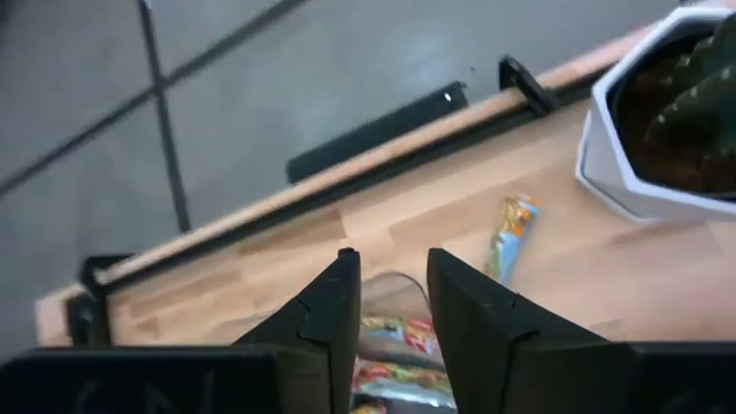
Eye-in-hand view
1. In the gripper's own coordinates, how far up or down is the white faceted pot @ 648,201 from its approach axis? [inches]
Shift 1.4 inches down.
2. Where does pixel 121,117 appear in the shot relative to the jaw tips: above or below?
Pixel 121,117 appears above the jaw tips in the shot.
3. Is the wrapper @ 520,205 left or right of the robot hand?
Right.
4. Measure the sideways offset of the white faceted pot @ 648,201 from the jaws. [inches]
7.5 inches right or so.
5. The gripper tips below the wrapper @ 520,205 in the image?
Yes.
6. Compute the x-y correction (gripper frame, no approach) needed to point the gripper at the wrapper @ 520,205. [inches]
It's 5.9 inches right and 3.2 inches down.
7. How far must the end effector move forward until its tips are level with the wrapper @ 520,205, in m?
That'd be 0.268 metres.
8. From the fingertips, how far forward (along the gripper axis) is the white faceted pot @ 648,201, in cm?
It's 15.3 centimetres.
